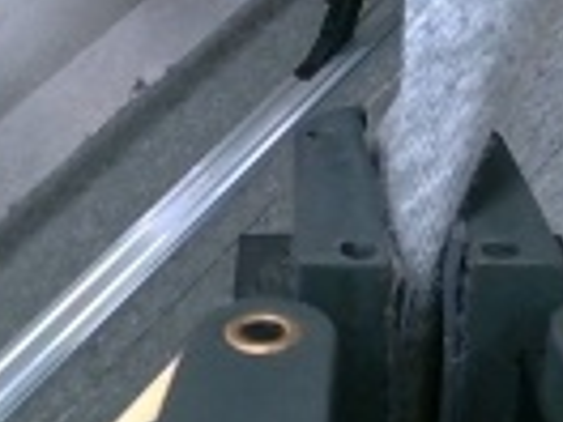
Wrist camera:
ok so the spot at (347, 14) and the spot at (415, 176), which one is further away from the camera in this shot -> the spot at (347, 14)
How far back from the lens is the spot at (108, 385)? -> 123.3cm
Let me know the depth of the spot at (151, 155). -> 145.6cm
